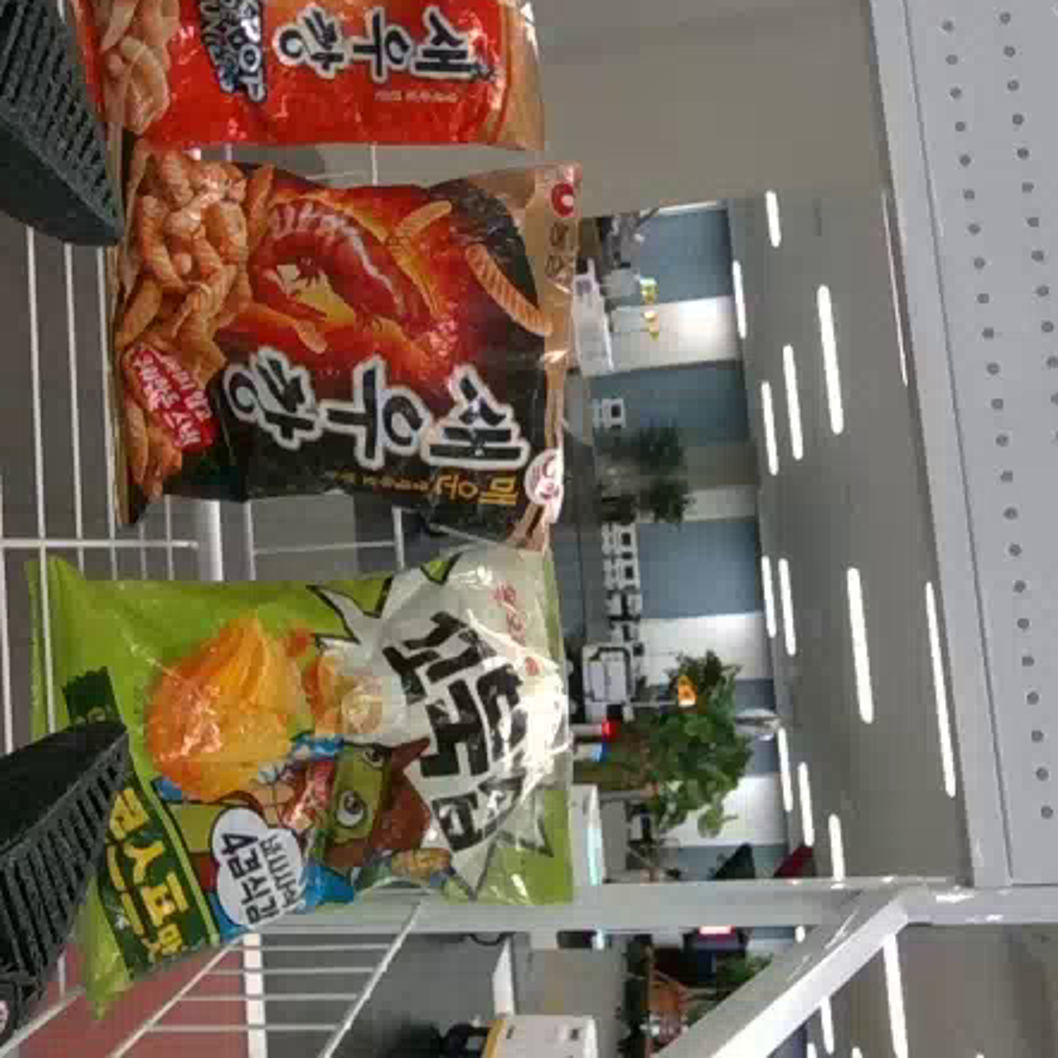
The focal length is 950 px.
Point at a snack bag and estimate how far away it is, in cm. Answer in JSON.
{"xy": [361, 340], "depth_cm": 38.6}
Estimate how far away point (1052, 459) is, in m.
0.408
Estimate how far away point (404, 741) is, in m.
0.382
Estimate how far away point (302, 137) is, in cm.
44.6
